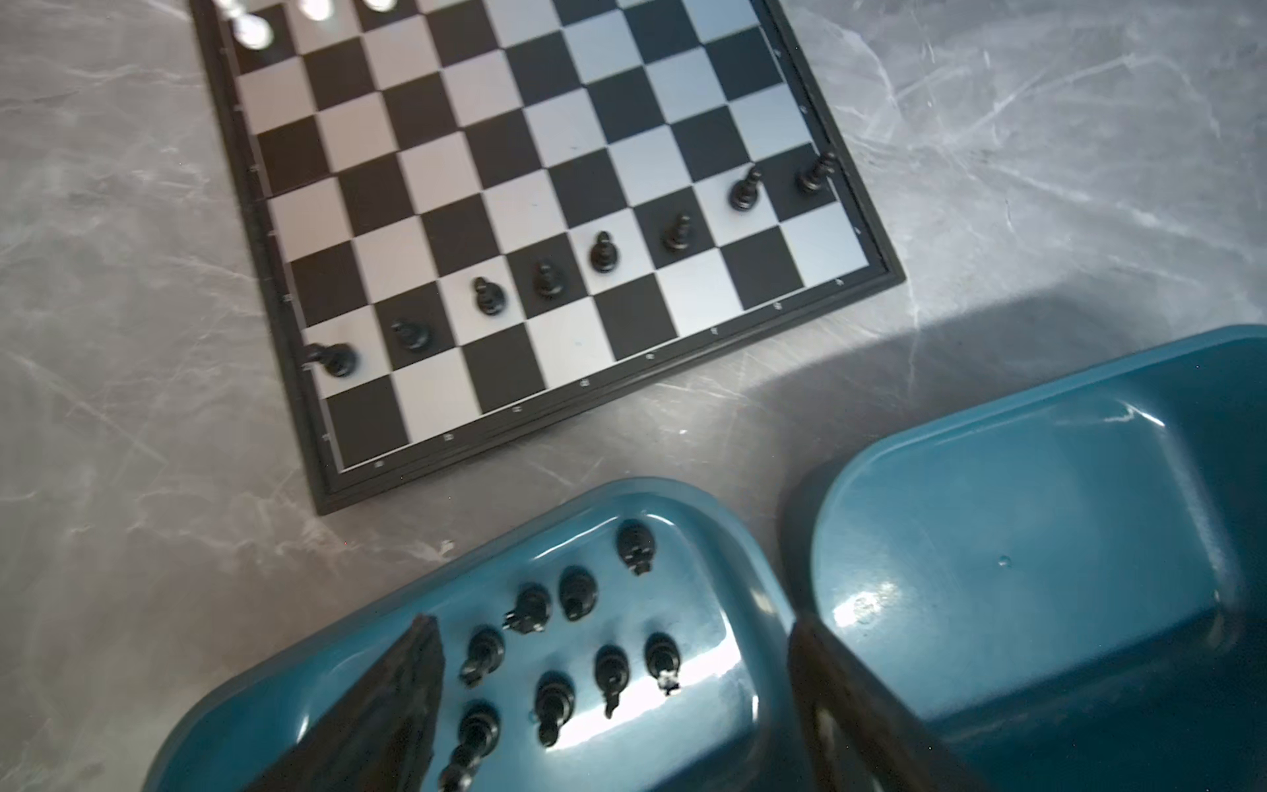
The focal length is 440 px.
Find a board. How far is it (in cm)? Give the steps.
Location: (446, 136)
Edge pixels: (254, 257), (826, 112)
Apparent size = sqrt((826 - 254)^2 + (257 - 112)^2) = 590 px
Real size: about 31.4 cm
Distance = focal length * real size / apparent size = 440 * 31.4 / 590 = 23.4 cm
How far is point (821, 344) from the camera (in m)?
0.249
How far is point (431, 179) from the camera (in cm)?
23.8
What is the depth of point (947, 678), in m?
0.224
